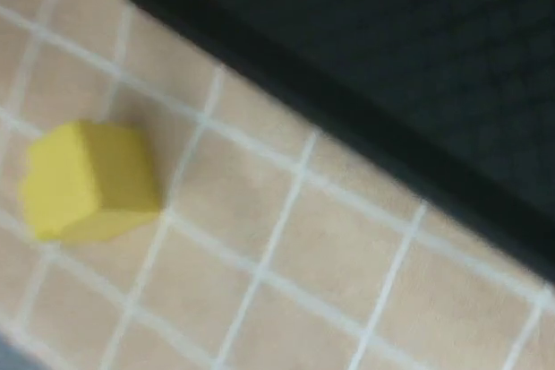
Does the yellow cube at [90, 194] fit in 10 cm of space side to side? Yep.
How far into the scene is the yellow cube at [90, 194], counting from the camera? 0.298 m.
